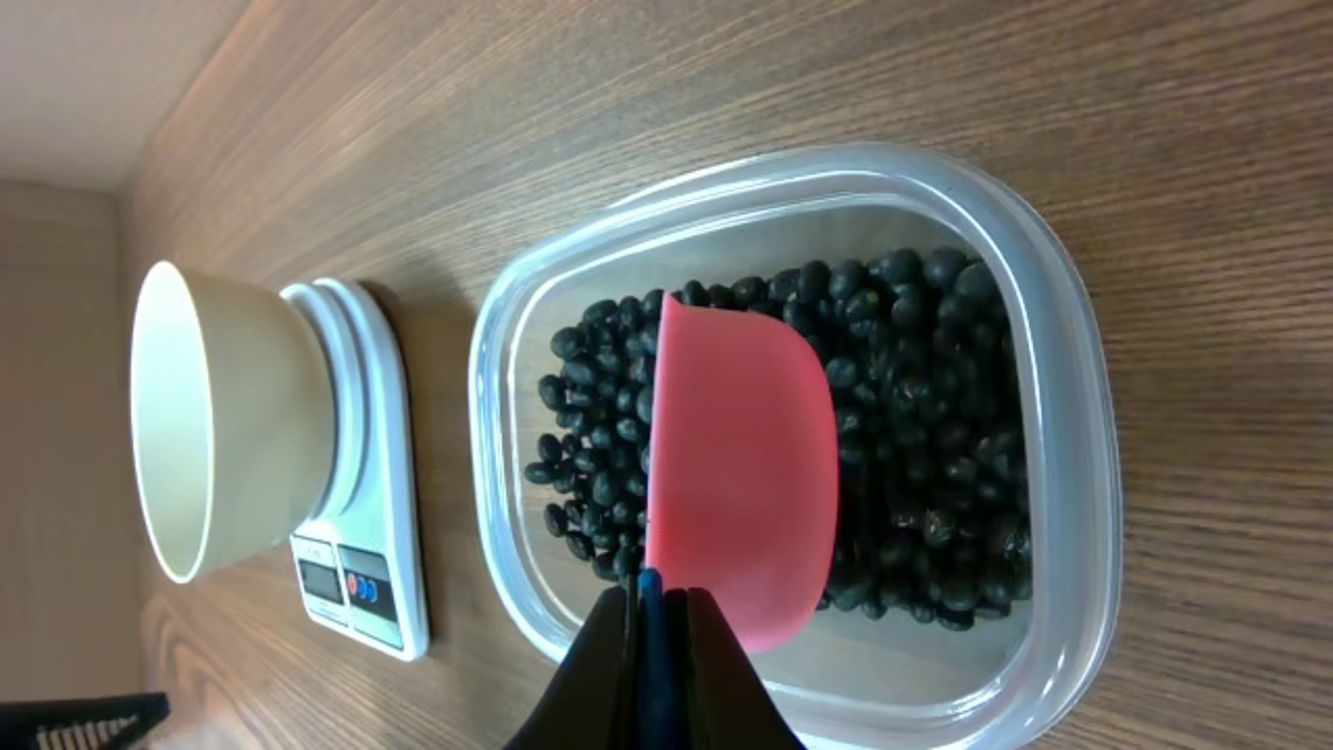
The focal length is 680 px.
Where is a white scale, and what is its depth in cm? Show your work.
Pixel: (355, 544)
Opposite edges: (331, 281), (364, 642)
Size in the image = √((364 − 331)² + (642 − 281)²) = 363 px
Actual size ≈ 21.3 cm
Distance = focal length × actual size / size in the image = 680 × 21.3 / 363 = 39.9 cm
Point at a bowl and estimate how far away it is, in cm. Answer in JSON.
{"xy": [890, 684], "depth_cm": 19.0}
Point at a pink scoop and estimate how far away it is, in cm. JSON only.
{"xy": [742, 478], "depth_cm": 12.1}
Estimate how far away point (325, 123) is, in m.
0.445
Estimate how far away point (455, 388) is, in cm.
34.8
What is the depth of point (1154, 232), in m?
0.150
